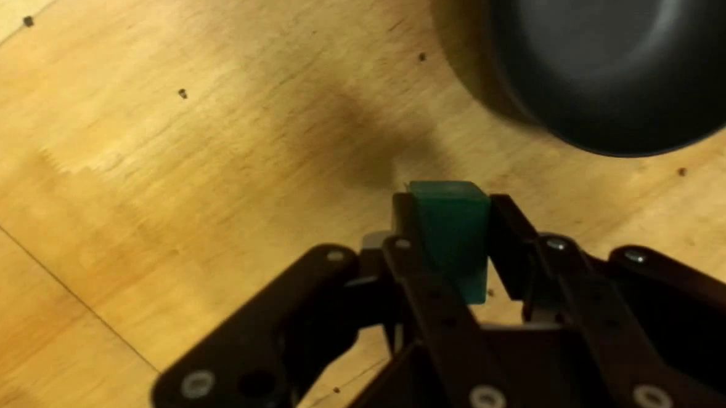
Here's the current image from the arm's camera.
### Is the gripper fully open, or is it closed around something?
The gripper is closed around an object.

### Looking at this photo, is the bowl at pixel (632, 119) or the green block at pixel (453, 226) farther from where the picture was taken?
the bowl

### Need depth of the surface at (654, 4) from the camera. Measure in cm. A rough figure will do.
24 centimetres

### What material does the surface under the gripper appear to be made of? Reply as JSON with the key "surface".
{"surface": "wood"}

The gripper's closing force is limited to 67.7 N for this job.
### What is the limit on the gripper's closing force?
The closing force is limited to 67.7 N.

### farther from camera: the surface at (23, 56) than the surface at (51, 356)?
no

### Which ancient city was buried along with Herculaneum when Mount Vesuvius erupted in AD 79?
Pompeii

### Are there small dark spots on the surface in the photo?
Yes, there are.

